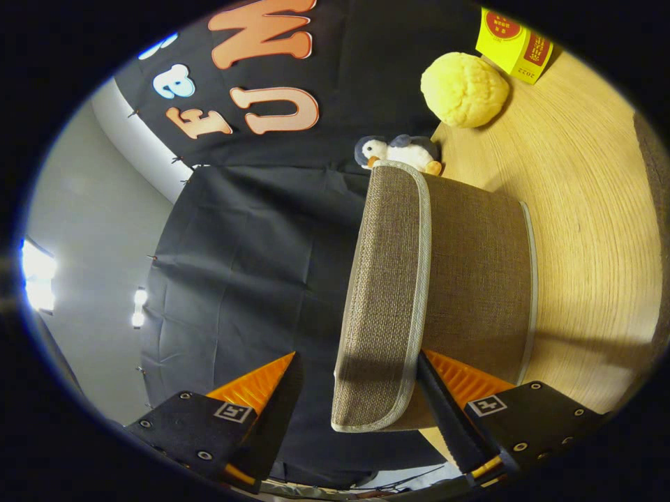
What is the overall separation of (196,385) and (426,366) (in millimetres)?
1139

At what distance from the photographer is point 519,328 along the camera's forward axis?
147 mm

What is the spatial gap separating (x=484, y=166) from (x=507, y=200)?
0.150 metres

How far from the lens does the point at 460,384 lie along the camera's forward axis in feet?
0.268

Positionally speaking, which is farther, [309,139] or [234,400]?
[309,139]

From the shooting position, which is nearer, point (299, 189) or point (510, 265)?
point (510, 265)

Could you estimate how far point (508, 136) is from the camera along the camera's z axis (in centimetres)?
21.4

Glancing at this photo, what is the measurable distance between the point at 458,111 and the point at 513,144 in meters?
0.097

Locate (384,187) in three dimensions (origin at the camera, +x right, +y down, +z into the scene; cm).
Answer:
(3.3, -5.0, 14.8)

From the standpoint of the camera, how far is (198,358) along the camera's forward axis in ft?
2.593

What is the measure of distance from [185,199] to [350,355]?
1480mm

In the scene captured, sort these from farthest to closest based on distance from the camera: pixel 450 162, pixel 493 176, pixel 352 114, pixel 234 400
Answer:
pixel 352 114, pixel 450 162, pixel 493 176, pixel 234 400

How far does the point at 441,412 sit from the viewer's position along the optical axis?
0.072 metres

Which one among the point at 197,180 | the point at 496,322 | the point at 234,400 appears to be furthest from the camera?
the point at 197,180

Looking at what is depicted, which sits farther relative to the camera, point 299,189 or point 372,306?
point 299,189

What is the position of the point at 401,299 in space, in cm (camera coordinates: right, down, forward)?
(3.9, 3.3, 12.7)

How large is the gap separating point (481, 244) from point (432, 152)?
15.29 inches

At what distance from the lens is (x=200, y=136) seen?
0.856m

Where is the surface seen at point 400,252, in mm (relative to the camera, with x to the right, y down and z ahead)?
(40, 1, 135)

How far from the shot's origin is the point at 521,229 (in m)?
0.177

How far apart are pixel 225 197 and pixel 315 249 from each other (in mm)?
649

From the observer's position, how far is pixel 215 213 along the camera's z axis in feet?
3.613

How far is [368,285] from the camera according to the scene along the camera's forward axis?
0.130 metres
